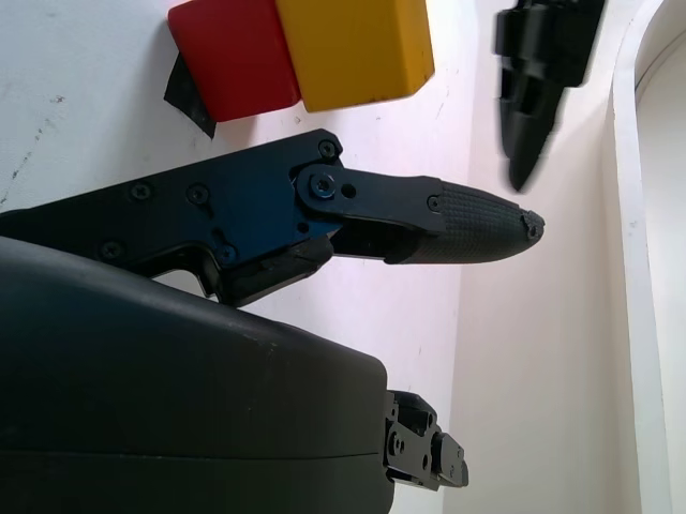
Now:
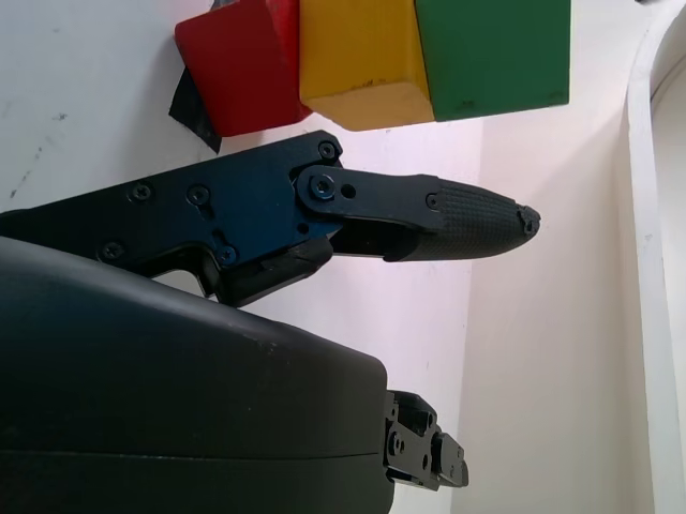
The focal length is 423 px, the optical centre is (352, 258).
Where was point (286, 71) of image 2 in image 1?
[280, 55]
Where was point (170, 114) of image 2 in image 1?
[165, 98]
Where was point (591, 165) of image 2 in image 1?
[578, 154]
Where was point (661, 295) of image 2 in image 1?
[646, 279]
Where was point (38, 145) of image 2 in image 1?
[37, 127]
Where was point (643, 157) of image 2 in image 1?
[628, 146]
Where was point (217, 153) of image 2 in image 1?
[212, 141]
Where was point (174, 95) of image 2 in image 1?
[168, 80]
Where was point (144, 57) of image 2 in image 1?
[138, 42]
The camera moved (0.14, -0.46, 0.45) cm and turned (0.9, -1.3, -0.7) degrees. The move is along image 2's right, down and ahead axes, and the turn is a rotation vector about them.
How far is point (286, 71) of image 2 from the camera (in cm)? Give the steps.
In image 1: (280, 55)
Lens distortion: small
With the camera's turn undone = (280, 55) rotated by (-0.9, 1.3, 0.7) degrees = (293, 63)
Disparity in y = 63 - 71 = -8 px, too small to triangulate
Estimated depth ~ 14.8 cm
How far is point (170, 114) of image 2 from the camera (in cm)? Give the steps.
In image 1: (165, 98)
Lens distortion: small
With the camera's turn undone = (165, 98) rotated by (-0.9, 1.3, 0.7) degrees = (179, 105)
Disparity in x = 179 - 170 = 9 px, too small to triangulate
Estimated depth ~ 15.5 cm
